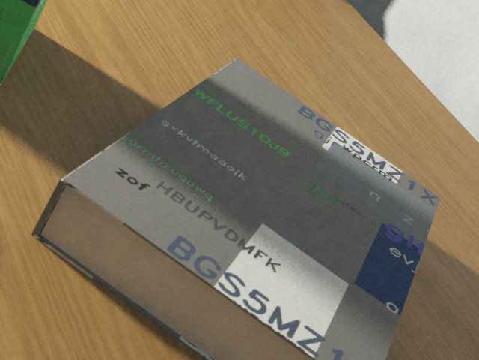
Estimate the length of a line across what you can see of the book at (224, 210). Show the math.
Physical size ~ 12.7 cm
Edge pixels: (119, 138), (395, 328)
Size in the image = sqrt((395 - 119)**2 + (328 - 138)**2) = 335 px
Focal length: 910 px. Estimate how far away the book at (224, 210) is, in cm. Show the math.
Depth = focal length * physical size / size in the image = 910 * 12.7 / 335 = 34.5 cm
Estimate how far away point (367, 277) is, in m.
0.37
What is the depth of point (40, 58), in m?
0.43
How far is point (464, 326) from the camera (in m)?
0.43
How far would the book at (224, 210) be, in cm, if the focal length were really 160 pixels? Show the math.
Depth = focal length * physical size / size in the image = 160 * 12.7 / 335 = 6.1 cm
